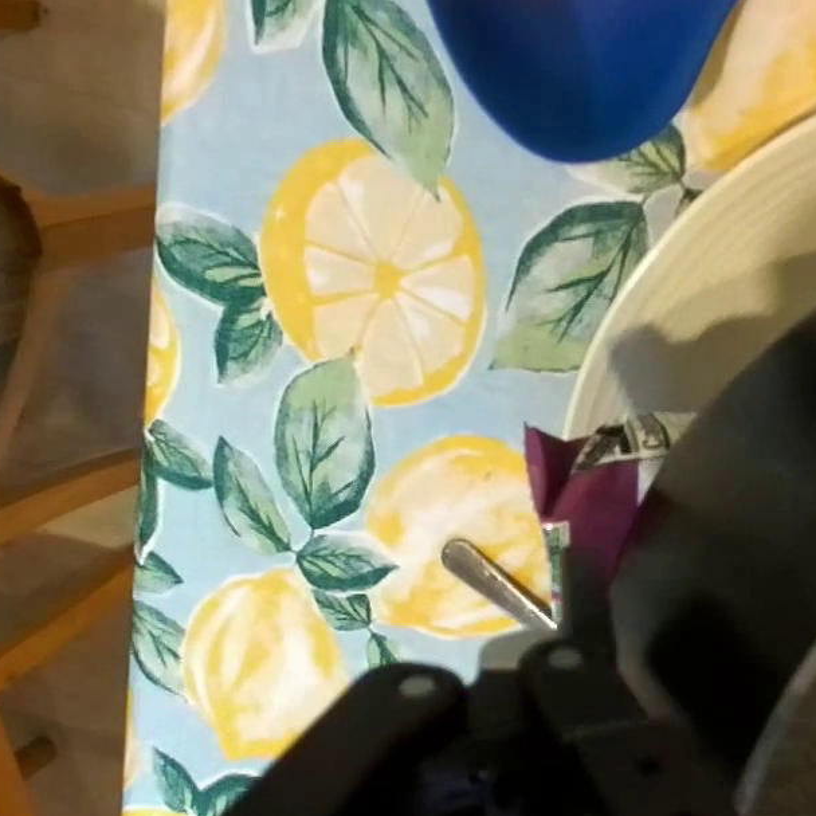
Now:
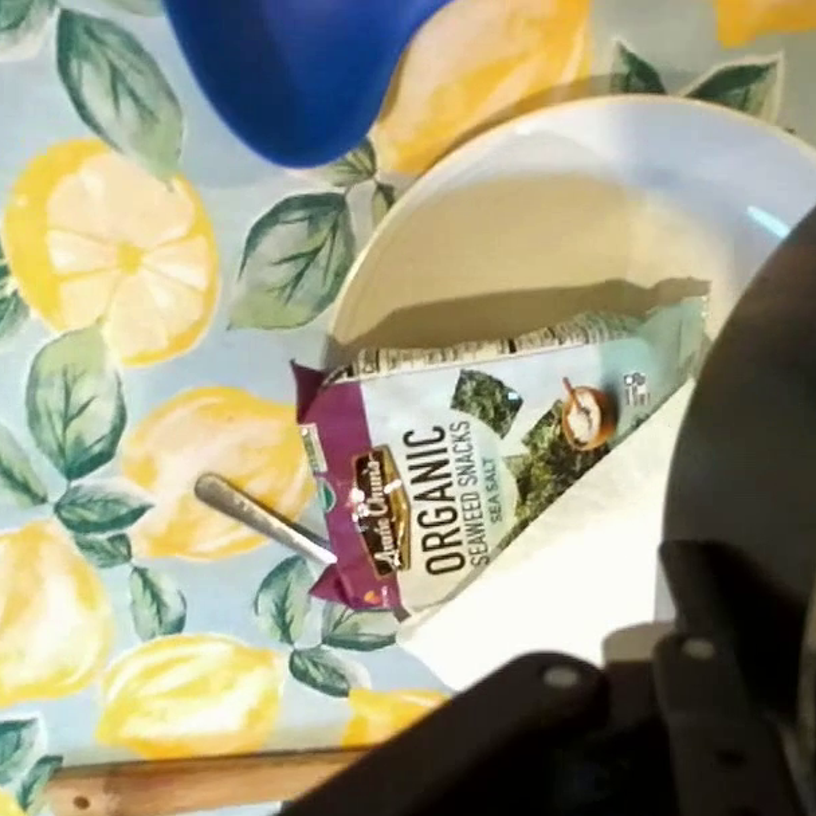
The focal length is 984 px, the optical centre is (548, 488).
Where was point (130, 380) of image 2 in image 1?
[381, 422]
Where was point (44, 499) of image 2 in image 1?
[288, 547]
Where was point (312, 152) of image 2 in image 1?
[593, 144]
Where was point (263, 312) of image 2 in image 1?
[533, 349]
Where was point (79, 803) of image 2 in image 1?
out of view
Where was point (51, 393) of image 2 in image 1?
[300, 430]
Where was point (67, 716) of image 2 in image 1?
hidden
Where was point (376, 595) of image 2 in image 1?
hidden
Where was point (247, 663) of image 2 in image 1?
hidden
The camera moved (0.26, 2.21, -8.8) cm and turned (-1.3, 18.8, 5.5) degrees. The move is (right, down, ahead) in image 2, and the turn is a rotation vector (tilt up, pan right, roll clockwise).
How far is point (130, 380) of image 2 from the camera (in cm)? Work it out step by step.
Same point in image 1: (381, 422)
Lens distortion: small
With the camera's turn undone = (381, 422) rotated by (1.3, -18.8, -5.5) degrees = (7, 425)
Parallax in x = 7 - 130 = -123 px
Pixels from centre = 7 - 548 = -541 px
Depth = (focal length * move right - pixels from centre * move ahead) / parallax = (984 * 0.26 - (-541) * (-8.8)) / (-123) = (255.84 - 4760.8) / (-123) = -4504.96 / (-123) = 36.6 cm
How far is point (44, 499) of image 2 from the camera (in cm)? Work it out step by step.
Same point in image 1: (288, 547)
Lens distortion: small
With the camera's turn undone = (288, 547) rotated by (1.3, -18.8, -5.5) degrees = (-97, 578)
Parallax in x = -97 - 44 = -141 px
Pixels from centre = -97 - 548 = -645 px
Depth = (focal length * move right - pixels from centre * move ahead) / parallax = (984 * 0.26 - (-645) * (-8.8)) / (-141) = (255.84 - 5676) / (-141) = -5420.16 / (-141) = 38.4 cm
